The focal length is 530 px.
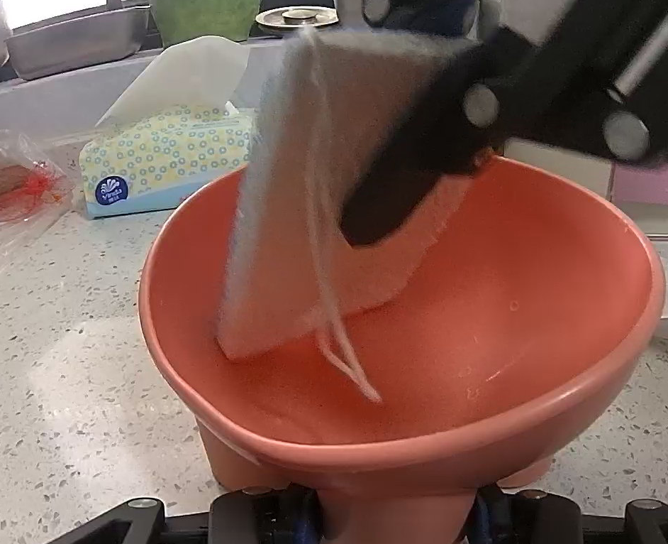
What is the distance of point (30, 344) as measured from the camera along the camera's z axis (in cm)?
23.4

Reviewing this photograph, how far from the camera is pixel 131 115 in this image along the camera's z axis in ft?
1.158

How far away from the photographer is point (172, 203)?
0.363m

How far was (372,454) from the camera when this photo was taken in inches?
2.84

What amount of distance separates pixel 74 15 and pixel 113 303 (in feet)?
1.582

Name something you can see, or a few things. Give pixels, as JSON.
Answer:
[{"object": "salmon footed bowl", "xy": [526, 314]}, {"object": "scrubbing sponge", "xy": [313, 186]}]

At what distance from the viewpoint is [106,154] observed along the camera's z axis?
1.129 feet

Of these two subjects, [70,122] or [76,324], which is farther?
[70,122]

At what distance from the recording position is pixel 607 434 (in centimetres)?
17.2

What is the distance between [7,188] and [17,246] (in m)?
0.089

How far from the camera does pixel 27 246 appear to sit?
0.330 m

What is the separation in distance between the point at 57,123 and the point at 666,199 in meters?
0.484

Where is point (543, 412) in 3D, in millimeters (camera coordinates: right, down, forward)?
(30, 20, 70)

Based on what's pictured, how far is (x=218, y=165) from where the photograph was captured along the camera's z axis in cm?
35.7

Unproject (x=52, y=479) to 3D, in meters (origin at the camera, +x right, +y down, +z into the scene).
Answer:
(-0.105, 0.071, 0.162)

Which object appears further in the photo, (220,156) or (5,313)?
(220,156)

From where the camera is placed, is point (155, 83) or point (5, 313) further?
point (155, 83)

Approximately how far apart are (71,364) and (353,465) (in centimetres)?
19.2
